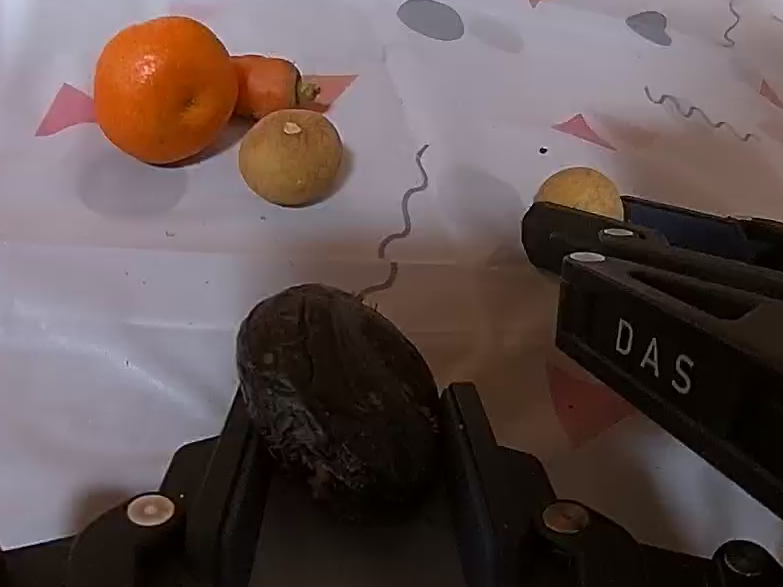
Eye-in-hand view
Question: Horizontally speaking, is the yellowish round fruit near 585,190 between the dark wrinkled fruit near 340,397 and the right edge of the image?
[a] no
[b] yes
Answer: [b]

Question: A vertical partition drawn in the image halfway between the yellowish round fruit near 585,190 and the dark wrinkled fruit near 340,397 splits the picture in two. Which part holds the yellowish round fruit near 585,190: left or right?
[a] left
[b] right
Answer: [b]

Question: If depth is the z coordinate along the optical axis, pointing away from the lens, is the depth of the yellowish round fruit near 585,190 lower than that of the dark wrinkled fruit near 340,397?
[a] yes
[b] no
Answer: [b]

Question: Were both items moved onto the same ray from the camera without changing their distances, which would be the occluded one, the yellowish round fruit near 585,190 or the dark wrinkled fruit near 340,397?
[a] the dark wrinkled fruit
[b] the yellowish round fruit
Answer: [b]

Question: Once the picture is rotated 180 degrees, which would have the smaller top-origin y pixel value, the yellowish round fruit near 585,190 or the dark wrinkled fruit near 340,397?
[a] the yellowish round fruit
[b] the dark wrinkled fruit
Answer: [b]

